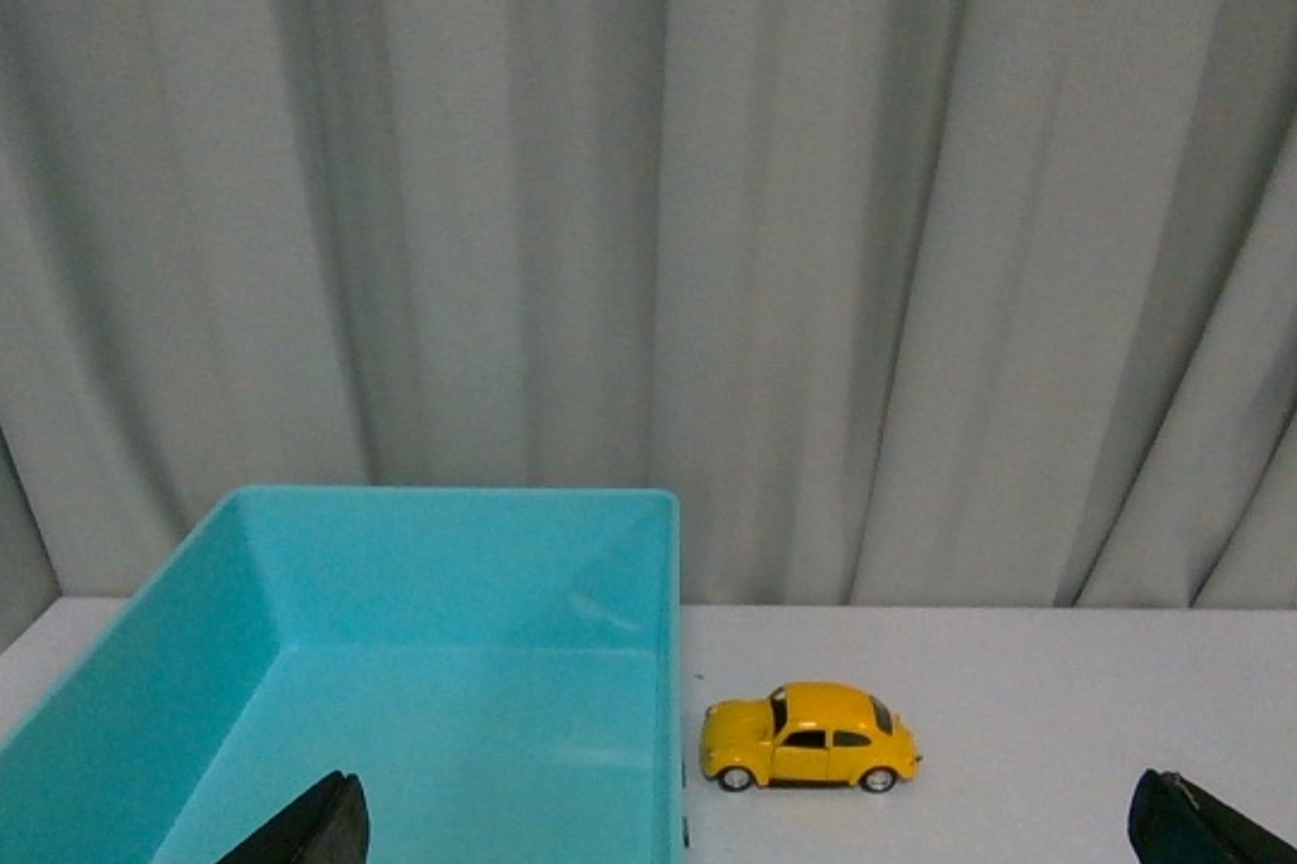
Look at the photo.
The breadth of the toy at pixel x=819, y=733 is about 4.8 cm.
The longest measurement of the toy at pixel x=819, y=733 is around 10.2 cm.
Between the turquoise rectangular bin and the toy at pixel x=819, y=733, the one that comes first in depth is the toy.
